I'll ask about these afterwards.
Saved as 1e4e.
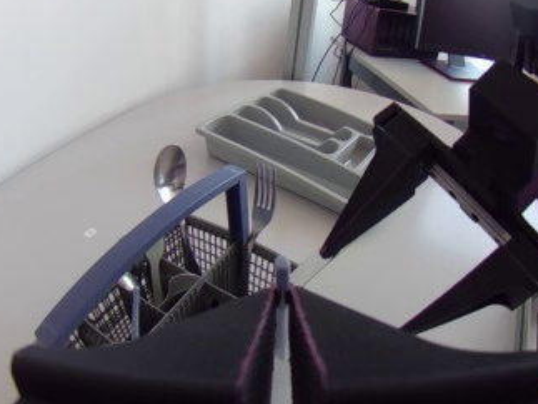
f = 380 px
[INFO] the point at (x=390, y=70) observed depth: 125.2 cm
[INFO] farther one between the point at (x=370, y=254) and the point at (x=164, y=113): The point at (x=164, y=113)
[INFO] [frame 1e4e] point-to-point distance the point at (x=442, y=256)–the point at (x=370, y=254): 12.1 cm
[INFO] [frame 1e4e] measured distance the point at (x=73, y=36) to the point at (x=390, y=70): 104.2 cm
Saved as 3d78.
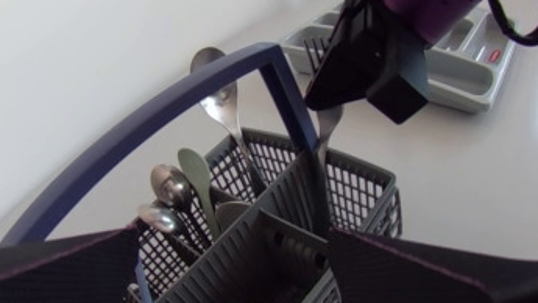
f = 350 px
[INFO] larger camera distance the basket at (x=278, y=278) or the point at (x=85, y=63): The point at (x=85, y=63)
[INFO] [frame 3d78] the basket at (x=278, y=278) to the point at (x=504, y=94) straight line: 39.0 cm
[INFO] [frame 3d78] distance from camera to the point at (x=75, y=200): 13.4 cm
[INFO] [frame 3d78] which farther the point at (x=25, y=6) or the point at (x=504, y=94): The point at (x=25, y=6)
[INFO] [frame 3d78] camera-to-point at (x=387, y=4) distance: 16.8 cm
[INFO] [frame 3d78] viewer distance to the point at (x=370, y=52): 17.5 cm
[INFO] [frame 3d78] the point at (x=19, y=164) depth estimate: 55.2 cm
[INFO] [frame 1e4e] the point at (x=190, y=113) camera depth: 85.5 cm
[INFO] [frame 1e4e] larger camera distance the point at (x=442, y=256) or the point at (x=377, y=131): The point at (x=442, y=256)
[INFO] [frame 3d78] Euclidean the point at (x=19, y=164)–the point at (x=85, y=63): 23.8 cm
